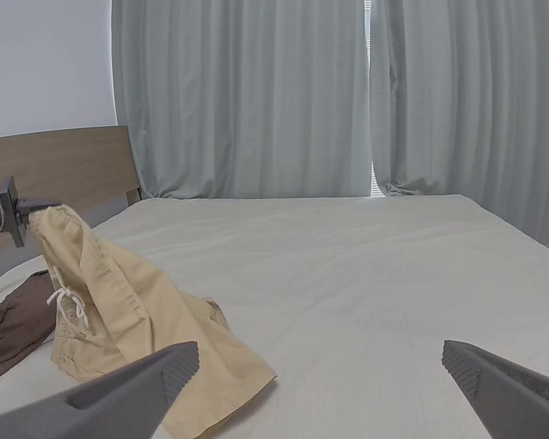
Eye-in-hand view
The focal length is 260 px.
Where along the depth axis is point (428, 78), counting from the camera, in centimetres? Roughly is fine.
109 centimetres
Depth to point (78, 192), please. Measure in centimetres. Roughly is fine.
119 centimetres
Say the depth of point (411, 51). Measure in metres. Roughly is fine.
1.06 metres
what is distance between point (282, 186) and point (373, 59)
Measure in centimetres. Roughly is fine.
84 centimetres
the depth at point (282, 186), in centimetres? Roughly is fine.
150 centimetres
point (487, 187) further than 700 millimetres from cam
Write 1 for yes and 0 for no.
1
